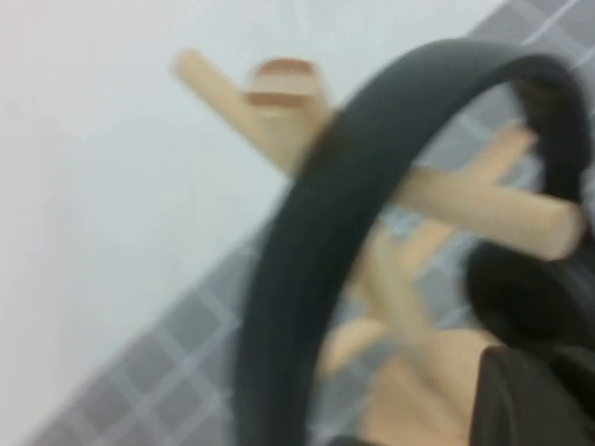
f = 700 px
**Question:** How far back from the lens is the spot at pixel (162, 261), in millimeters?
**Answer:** 563 millimeters

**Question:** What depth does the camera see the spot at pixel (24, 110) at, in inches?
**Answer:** 16.9 inches

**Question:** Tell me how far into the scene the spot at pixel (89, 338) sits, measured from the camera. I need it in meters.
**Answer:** 0.570 meters

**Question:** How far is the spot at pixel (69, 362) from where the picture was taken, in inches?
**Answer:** 22.6 inches

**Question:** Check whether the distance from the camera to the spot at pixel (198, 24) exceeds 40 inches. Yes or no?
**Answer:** no

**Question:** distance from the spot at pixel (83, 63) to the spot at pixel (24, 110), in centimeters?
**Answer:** 4.6 centimeters

